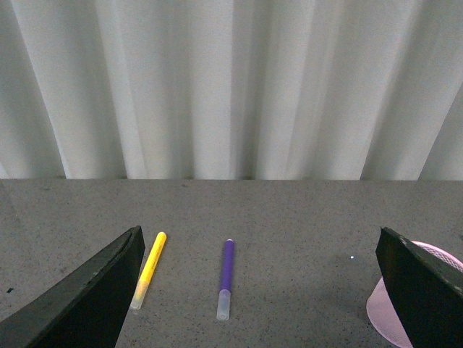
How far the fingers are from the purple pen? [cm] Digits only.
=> 35.0
